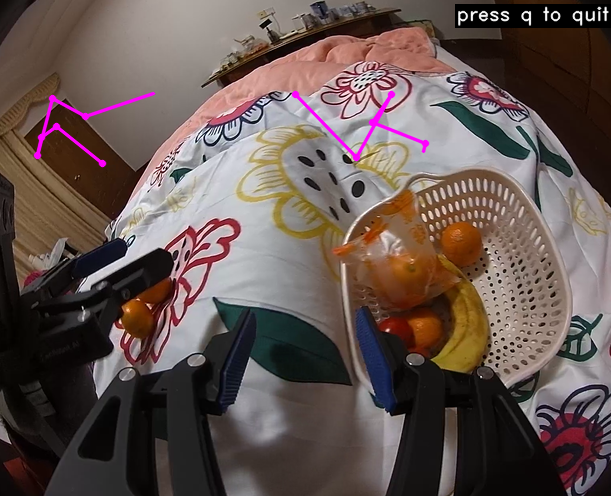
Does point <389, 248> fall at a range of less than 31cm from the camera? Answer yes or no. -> yes
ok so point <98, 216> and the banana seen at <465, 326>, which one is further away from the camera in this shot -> point <98, 216>
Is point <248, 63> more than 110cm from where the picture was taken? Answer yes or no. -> yes
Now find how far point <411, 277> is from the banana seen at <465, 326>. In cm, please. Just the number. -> 6.0
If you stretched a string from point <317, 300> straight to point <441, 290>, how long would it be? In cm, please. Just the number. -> 9.7
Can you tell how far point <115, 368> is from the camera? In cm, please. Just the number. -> 17.9
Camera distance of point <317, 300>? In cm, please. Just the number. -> 16.5
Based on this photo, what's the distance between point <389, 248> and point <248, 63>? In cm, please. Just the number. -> 241.2
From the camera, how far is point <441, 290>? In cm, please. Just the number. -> 16.7
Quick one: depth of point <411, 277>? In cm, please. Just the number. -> 16.5
